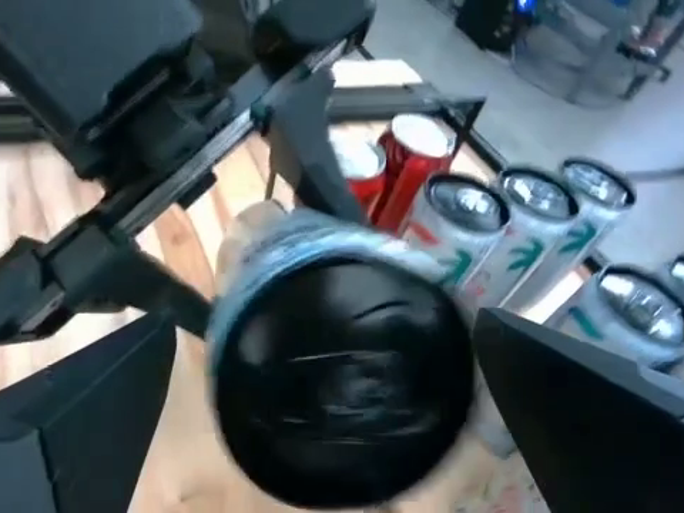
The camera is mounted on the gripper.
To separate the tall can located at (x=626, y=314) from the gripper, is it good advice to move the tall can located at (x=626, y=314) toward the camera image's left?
no
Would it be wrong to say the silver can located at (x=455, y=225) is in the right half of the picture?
no
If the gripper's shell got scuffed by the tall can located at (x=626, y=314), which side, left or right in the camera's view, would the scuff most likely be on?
right
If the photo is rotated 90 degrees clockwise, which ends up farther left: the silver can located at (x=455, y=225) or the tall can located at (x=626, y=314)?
the tall can
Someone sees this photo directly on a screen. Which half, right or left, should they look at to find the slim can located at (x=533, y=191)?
right
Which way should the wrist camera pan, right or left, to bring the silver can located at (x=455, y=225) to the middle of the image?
right
